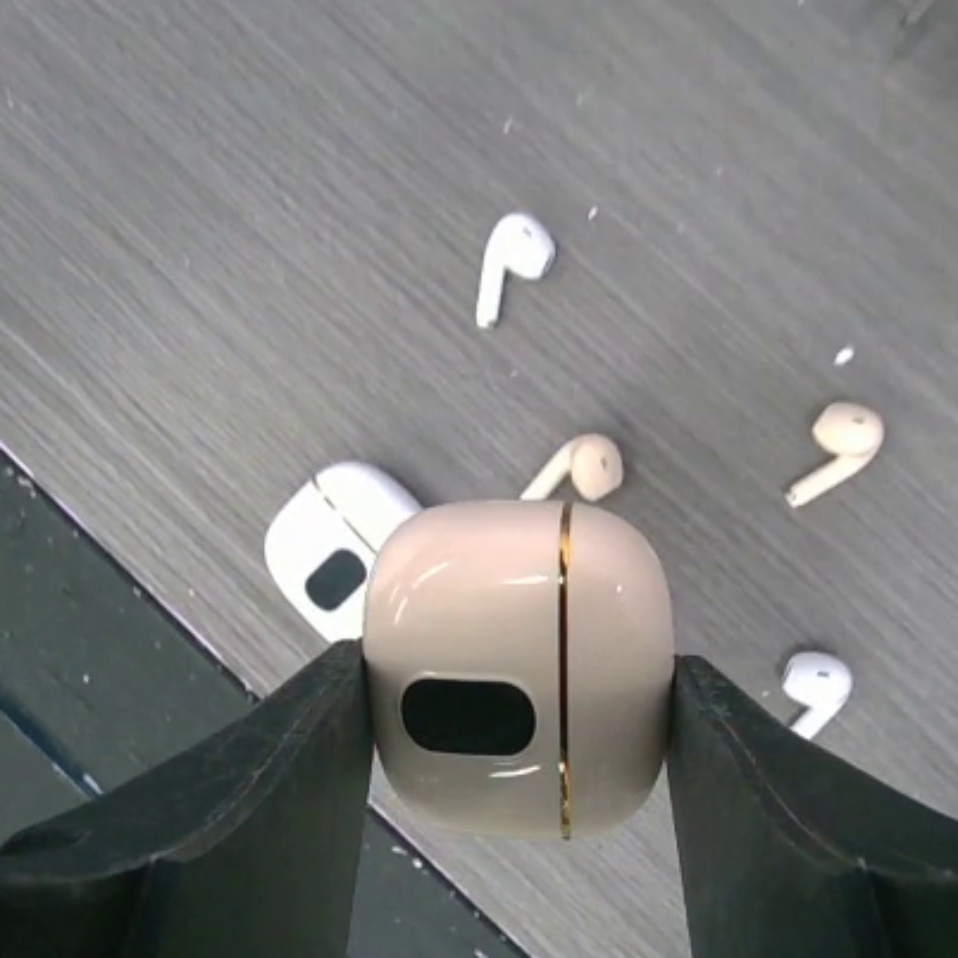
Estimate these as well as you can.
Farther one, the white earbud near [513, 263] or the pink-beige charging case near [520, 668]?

white earbud

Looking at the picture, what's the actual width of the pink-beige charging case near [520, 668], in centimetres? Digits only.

4.2

